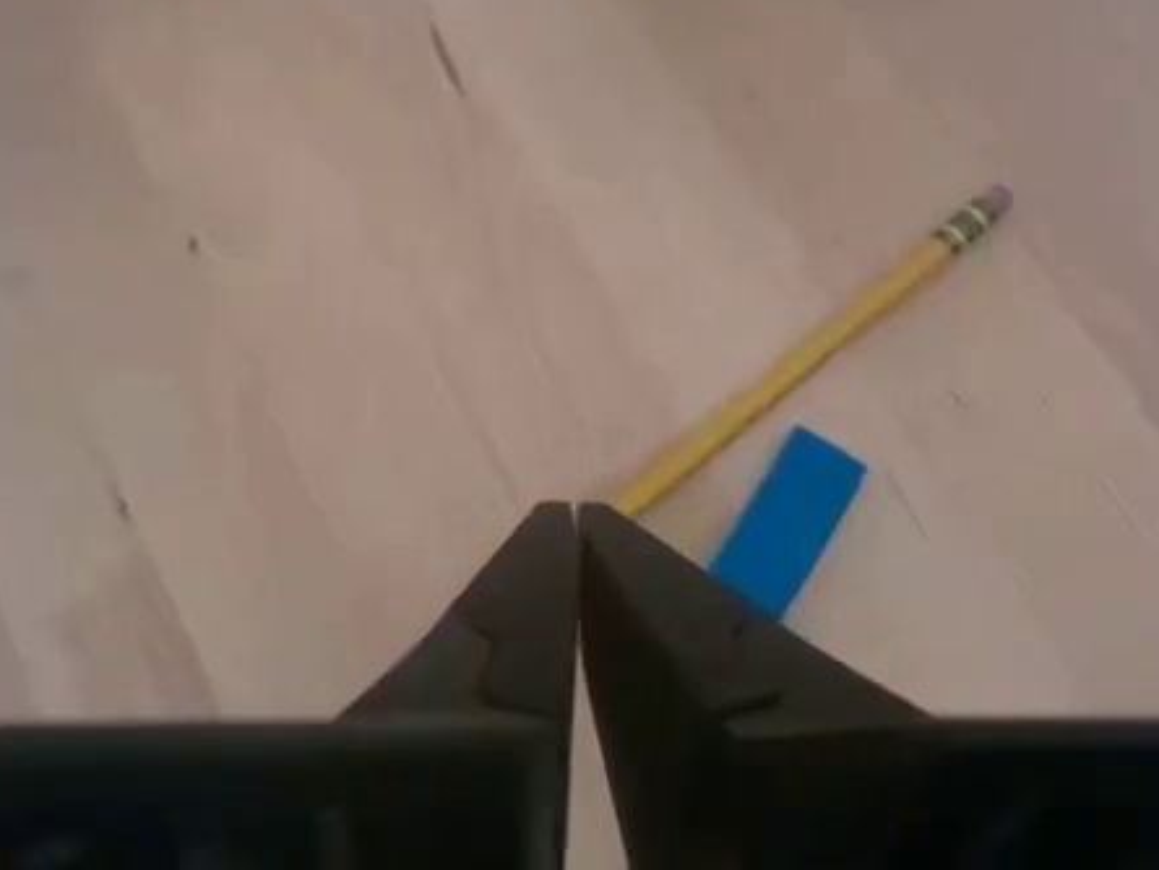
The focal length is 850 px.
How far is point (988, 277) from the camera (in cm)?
20.5
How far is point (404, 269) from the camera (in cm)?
22.9
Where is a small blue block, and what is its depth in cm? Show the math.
Location: (787, 519)
Edges: (751, 498), (829, 545)
Apparent size = √((829 - 751)² + (545 - 498)²) = 91 px
Physical size ≈ 2.1 cm
Depth = focal length × physical size / apparent size = 850 × 2.1 / 91 = 19.6 cm
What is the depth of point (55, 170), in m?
0.251
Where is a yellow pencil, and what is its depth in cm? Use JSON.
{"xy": [800, 352], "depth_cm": 20.8}
